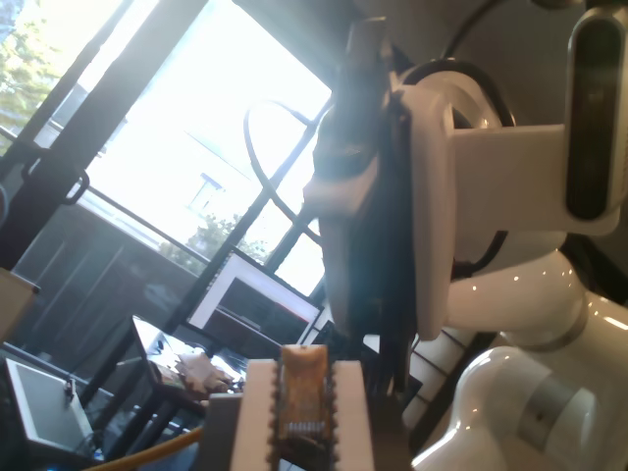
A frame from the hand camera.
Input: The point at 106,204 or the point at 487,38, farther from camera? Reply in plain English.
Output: Looks like the point at 106,204.
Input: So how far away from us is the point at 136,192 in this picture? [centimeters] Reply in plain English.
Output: Close to 292 centimeters.
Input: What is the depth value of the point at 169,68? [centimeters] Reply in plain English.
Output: Roughly 282 centimeters from the viewpoint.
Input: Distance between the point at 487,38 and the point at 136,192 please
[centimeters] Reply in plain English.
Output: 173 centimeters
